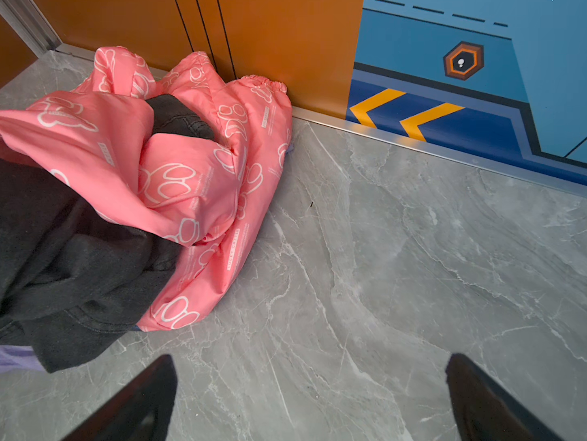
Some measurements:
How far apart are point column 498, row 15 and point column 349, row 23 in real space, point to point? Reply in plain English. -> Close to 16.4 cm.
How far apart are point column 258, row 35 and point column 276, row 415 in real space, point to point? Reply in plain English. -> Close to 44.9 cm.
How far apart are point column 176, row 313 and point column 334, row 221 in real space, point to point? Reply in plain English. -> Close to 20.0 cm.
Point column 176, row 313 or point column 334, row 221, farther from camera? Reply in plain English. -> Point column 334, row 221 is further away.
Point column 165, row 341 and point column 258, row 35: which is further from the camera? Reply in plain English. -> Probably point column 258, row 35.
How far away from the viewer does point column 498, row 15 sit? Reply in plain English. -> It's 27.0 cm away.
Need the farther of point column 276, row 415 and point column 349, row 23 from the camera. Reply in plain English. -> Point column 349, row 23 sits farther back.
